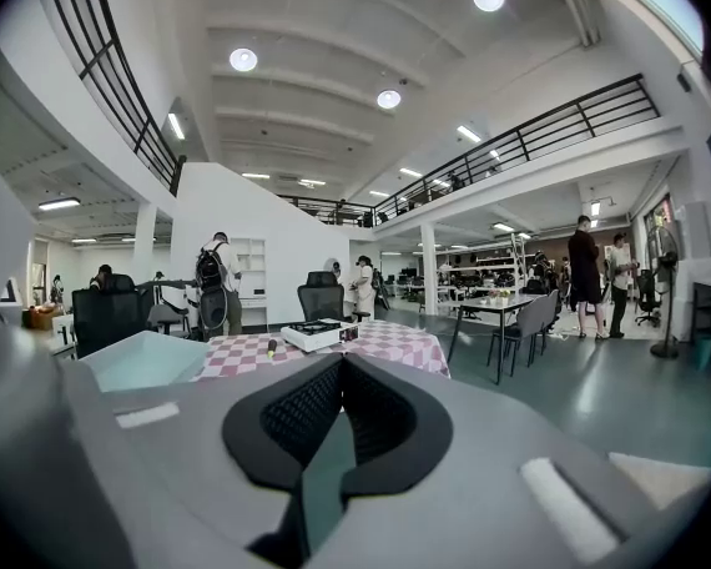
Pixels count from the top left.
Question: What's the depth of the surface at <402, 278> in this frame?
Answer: That's 757.6 centimetres.

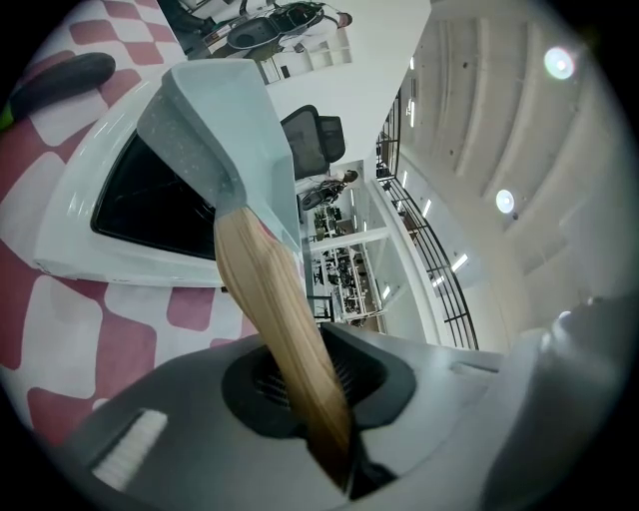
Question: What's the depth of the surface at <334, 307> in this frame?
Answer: That's 174.3 centimetres.

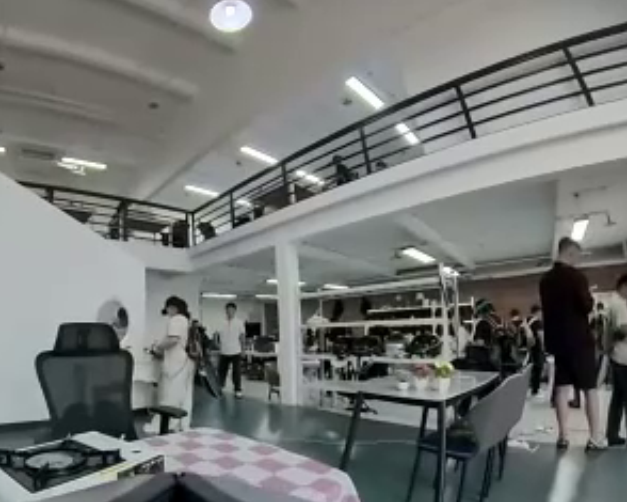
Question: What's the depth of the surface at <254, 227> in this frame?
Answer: That's 500.7 centimetres.

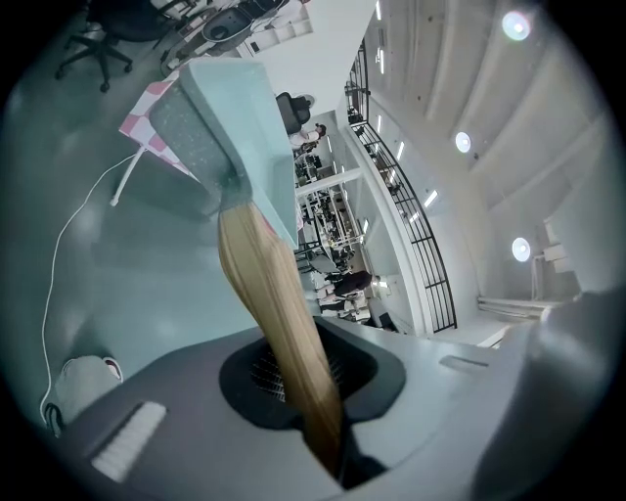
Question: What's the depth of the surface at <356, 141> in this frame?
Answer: That's 445.6 centimetres.

